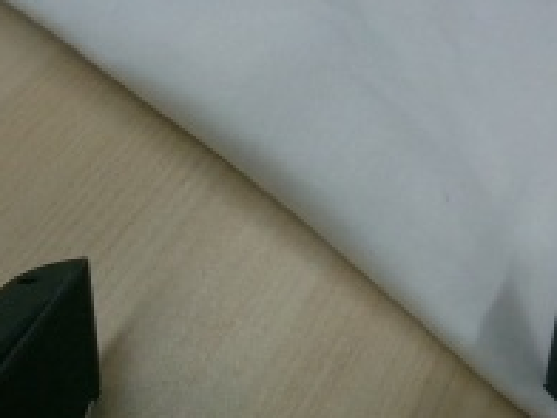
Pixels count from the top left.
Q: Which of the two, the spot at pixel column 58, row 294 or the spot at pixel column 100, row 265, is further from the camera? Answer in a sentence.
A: The spot at pixel column 100, row 265 is farther.
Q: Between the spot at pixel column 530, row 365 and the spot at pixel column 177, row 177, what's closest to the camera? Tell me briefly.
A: The spot at pixel column 530, row 365.
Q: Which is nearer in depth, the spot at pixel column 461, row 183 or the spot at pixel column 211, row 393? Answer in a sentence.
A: That's the spot at pixel column 211, row 393.
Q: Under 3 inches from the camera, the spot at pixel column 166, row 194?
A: no
